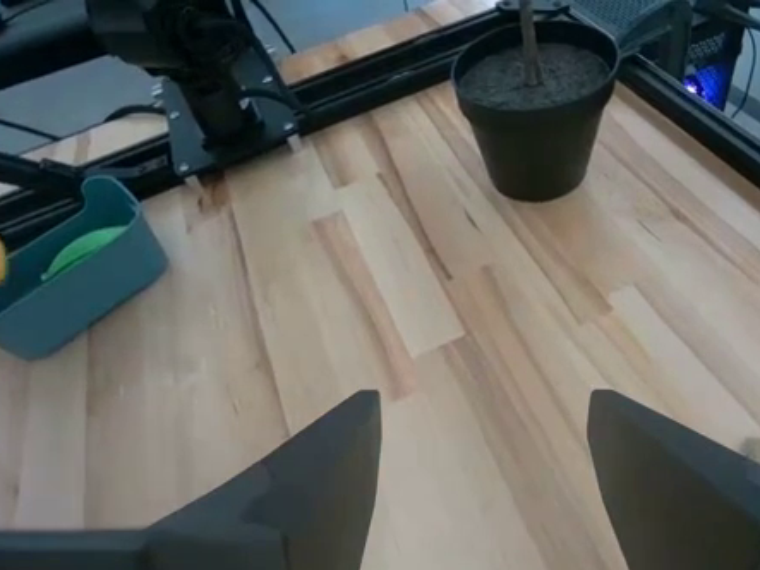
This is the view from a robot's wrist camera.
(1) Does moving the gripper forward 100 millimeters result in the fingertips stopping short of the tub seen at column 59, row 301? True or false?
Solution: true
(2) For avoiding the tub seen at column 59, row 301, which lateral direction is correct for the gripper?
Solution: right
